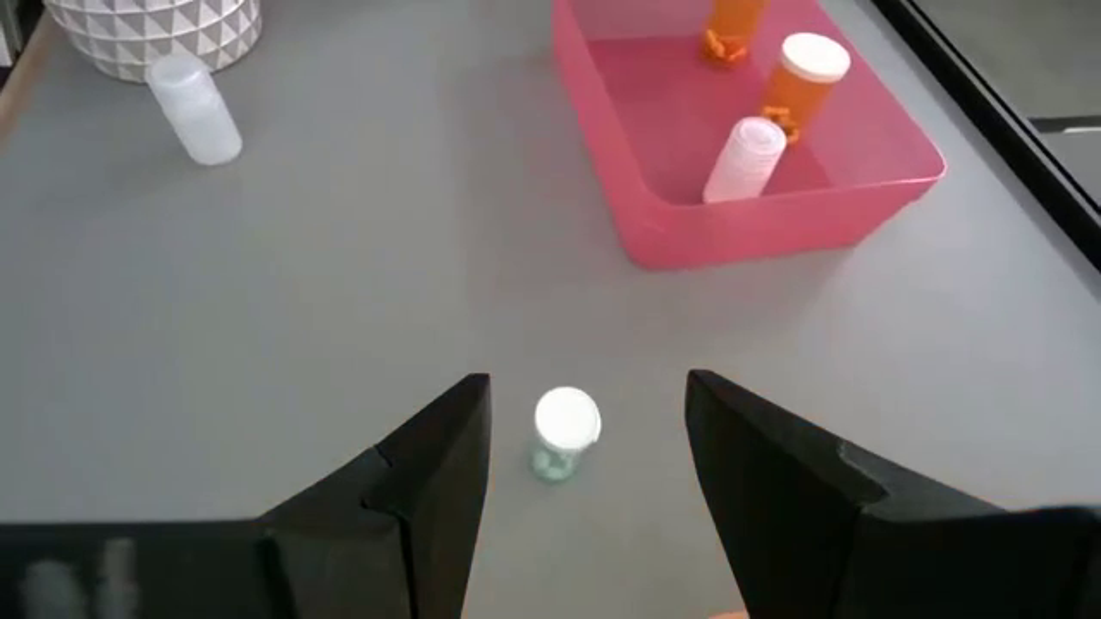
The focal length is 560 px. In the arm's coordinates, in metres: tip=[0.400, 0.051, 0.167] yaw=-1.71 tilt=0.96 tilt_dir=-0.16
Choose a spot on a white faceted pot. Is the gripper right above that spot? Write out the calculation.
White faceted pot: at (155, 26)
Where the gripper would land: (555, 559)
Gap right in the image ≈ -0.265 m
Gap up in the image ≈ 0.304 m
Image right, in the arm's axes = (cos(yaw), sin(yaw)) = (cos(-1.71), sin(-1.71)) = (-0.139, -0.990)
Image up, in the arm's axes = (-sin(yaw), cos(yaw)) = (0.990, -0.139)
Move = gap right × image right + gap up × image up = -0.265 × (-0.139, -0.990) + 0.304 × (0.990, -0.139) = (0.338, 0.220) m
New position = tip + move = (0.400, 0.051) + (0.338, 0.220) = (0.738, 0.271) m
Length of the move = √(0.338² + 0.220²) = 0.403 m
Lined up (within 0.02 m)? 0.403 ≥ 0.02, so no
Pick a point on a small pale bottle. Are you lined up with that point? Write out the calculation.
Small pale bottle: at (565, 429)
Where the gripper would land: (555, 559)
Gap right in the image ≈ 0.000 m
Gap up in the image ≈ 0.037 m
Image right, in the arm's axes = (cos(yaw), sin(yaw)) = (cos(-1.71), sin(-1.71)) = (-0.139, -0.990)
Image up, in the arm's axes = (-sin(yaw), cos(yaw)) = (0.990, -0.139)
Move = gap right × image right + gap up × image up = 0.000 × (-0.139, -0.990) + 0.037 × (0.990, -0.139) = (0.037, -0.005) m
New position = tip + move = (0.400, 0.051) + (0.037, -0.005) = (0.437, 0.046) m
Length of the move = √(0.037² + (-0.005)²) = 0.037 m
Lined up (within 0.02 m)? 0.037 ≥ 0.02, so no
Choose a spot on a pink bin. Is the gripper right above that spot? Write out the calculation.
Pink bin: at (663, 117)
Where the gripper would land: (555, 559)
Gap right in the image ≈ 0.079 m
Gap up in the image ≈ 0.304 m
Image right, in the arm's axes = (cos(yaw), sin(yaw)) = (cos(-1.71), sin(-1.71)) = (-0.139, -0.990)
Image up, in the arm's axes = (-sin(yaw), cos(yaw)) = (0.990, -0.139)
Move = gap right × image right + gap up × image up = 0.079 × (-0.139, -0.990) + 0.304 × (0.990, -0.139) = (0.290, -0.120) m
New position = tip + move = (0.400, 0.051) + (0.290, -0.120) = (0.690, -0.069) m
Length of the move = √(0.290² + (-0.120)²) = 0.314 m
Lined up (within 0.02 m)? 0.314 ≥ 0.02, so no
